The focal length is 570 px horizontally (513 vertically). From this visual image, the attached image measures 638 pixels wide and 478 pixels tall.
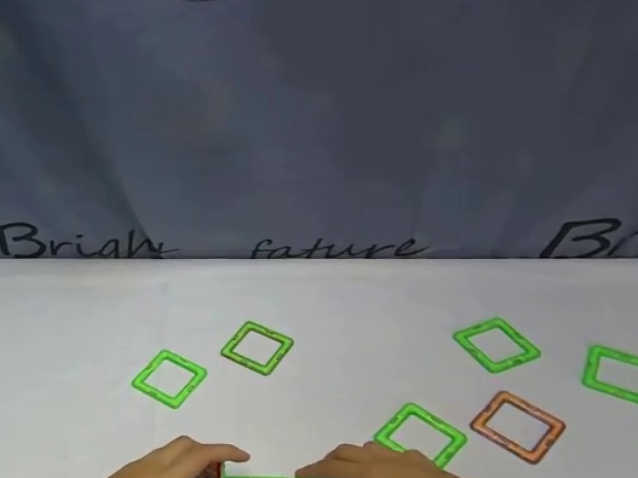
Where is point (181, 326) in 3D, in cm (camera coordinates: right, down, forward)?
(-13.8, 9.9, 57.5)

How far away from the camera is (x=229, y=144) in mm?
538

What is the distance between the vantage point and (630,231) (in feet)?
2.302

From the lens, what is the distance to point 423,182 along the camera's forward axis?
2.018 feet

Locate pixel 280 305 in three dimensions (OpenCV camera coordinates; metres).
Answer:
(-0.040, 0.078, 0.614)

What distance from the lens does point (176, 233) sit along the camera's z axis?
623 mm

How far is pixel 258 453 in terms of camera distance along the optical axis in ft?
1.546

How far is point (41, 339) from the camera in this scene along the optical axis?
539mm

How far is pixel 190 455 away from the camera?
0.401 metres

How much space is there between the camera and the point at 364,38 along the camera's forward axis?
49.1cm

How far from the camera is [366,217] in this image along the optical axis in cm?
63.9
